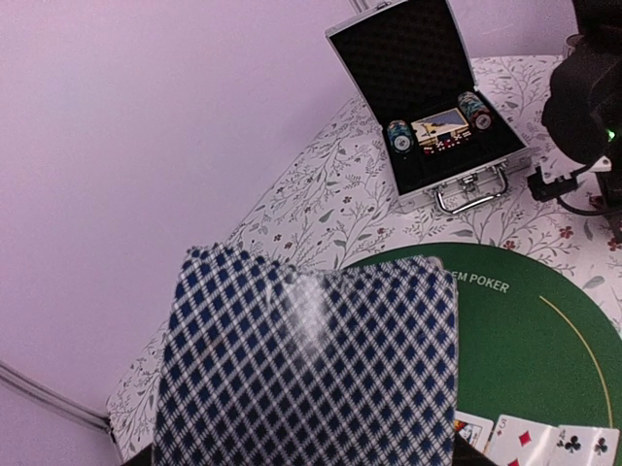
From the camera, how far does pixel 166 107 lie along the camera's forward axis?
55.2 cm

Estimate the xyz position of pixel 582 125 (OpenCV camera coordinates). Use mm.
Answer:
(188, -71, 165)

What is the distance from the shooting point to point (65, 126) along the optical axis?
1.444 ft

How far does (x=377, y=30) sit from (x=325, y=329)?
1.687 ft

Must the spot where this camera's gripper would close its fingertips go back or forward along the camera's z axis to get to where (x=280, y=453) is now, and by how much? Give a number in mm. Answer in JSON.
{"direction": "back", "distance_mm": 39}

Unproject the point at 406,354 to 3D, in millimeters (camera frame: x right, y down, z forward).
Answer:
(20, 25, 61)

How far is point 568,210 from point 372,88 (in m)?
0.365

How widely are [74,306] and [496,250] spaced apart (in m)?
0.680

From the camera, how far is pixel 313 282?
7.2cm

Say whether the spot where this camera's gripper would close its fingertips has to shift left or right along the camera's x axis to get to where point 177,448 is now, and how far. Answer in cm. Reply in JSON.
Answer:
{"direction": "left", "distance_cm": 2.8}

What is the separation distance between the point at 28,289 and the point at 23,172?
205mm

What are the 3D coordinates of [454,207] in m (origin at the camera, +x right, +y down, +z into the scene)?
(0.200, -0.030, 0.424)

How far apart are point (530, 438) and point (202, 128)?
682 millimetres

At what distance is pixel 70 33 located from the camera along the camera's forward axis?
0.400 meters

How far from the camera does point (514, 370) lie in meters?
0.252

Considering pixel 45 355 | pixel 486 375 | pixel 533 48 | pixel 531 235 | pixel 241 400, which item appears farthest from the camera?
pixel 533 48

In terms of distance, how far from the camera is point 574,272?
0.893 ft

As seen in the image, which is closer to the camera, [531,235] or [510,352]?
[510,352]

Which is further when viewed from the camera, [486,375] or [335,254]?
[335,254]

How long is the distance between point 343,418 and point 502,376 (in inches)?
11.20

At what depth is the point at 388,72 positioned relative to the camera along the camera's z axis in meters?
0.503

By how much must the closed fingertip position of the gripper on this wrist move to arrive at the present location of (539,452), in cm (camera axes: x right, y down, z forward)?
(19.5, 13.8, 9.4)

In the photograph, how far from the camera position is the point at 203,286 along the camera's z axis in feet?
0.219

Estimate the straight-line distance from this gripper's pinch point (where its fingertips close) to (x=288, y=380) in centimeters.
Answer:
3.9

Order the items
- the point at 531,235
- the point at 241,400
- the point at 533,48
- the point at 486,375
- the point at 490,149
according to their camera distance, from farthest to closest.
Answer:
the point at 533,48, the point at 490,149, the point at 531,235, the point at 486,375, the point at 241,400

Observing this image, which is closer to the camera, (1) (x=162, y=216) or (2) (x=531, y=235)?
(2) (x=531, y=235)

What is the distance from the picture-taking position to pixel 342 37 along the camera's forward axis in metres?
0.459
